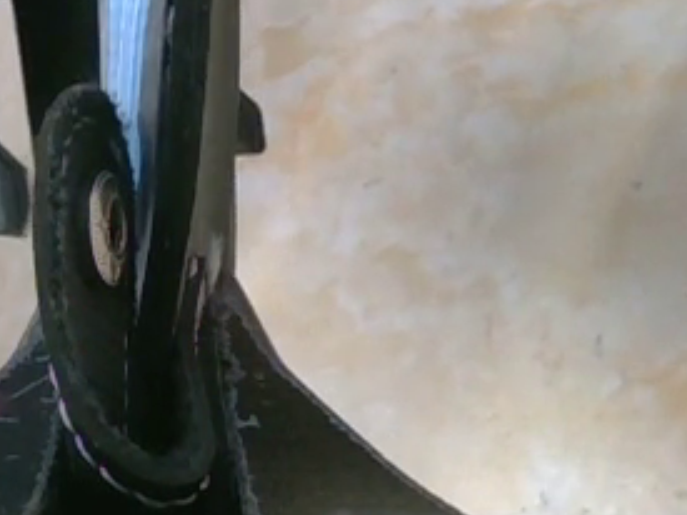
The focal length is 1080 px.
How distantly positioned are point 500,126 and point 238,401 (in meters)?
0.294

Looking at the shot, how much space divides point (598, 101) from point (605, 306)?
0.217ft

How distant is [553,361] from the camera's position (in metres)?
0.342

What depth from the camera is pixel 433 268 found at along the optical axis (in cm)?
38.2

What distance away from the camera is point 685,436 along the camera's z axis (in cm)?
31.0

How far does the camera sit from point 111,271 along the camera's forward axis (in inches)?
3.93

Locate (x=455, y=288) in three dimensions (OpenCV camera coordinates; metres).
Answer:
(0.036, 0.010, 0.374)

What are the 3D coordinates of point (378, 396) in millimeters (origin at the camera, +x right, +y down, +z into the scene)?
(10, 47, 385)

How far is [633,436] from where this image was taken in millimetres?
320

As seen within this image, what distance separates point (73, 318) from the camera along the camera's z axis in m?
0.094

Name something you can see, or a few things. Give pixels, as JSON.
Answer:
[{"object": "round snap", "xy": [108, 216]}]

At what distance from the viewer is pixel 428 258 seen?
0.385 meters

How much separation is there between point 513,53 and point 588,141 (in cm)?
4.8

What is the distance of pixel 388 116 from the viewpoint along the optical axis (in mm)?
415
